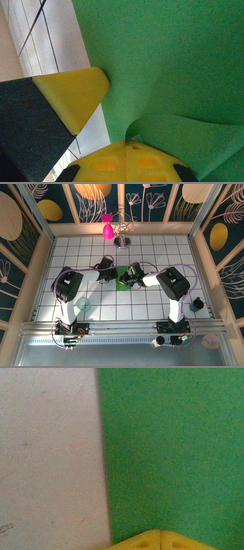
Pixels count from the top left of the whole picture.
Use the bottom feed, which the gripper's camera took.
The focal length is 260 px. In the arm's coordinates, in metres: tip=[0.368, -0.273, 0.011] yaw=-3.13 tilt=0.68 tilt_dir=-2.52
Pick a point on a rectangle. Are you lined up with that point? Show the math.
Rectangle: at (194, 428)
Going straight down, the gripper lands at: (155, 543)
Offset right in the image ≈ 0.016 m
Offset up in the image ≈ 0.042 m
Image right, in the arm's axes = (cos(yaw), sin(yaw)) = (cos(-3.13), sin(-3.13)) = (-1.000, -0.012)
Image up, in the arm's axes = (-sin(yaw), cos(yaw)) = (0.012, -1.000)
Move = offset right · image right + offset up · image up = 0.016 · (-1.000, -0.012) + 0.042 · (0.012, -1.000) = (-0.015, -0.042) m
Goal = tip + move = (0.368, -0.273) + (-0.015, -0.042) = (0.353, -0.315) m
Length of the move = √((-0.015)² + (-0.042)²) = 0.045 m
Lined up (within 0.02 m)? 0.045 ≥ 0.02, so no
